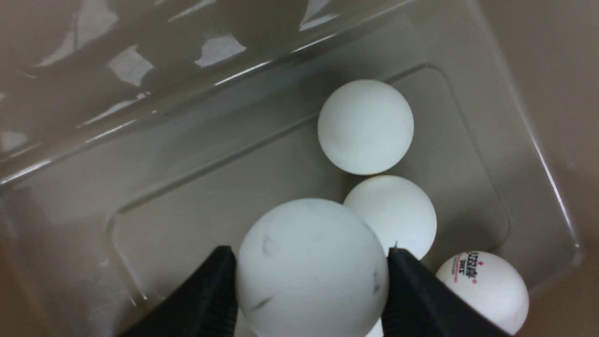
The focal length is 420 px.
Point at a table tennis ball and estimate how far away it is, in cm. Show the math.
Position in the image: (367, 118)
Edges: (317, 127), (413, 127)
Size in the image = 413 − 317 = 96 px
Actual size ≈ 3.9 cm
Depth = focal length × actual size ÷ size in the image = 420 × 3.9 ÷ 96 = 17.1 cm
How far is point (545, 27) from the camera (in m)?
0.201
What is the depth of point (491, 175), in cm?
22.3
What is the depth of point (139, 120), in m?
0.180
